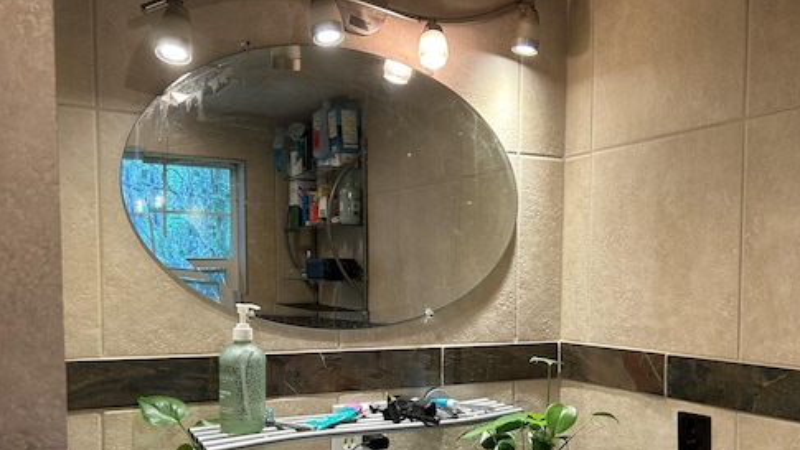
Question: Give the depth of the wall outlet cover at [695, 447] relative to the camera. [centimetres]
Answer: 174.0

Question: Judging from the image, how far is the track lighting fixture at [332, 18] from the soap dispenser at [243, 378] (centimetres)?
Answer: 63.9

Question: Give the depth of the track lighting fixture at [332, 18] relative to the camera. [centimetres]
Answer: 172.4

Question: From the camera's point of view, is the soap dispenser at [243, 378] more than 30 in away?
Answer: Yes

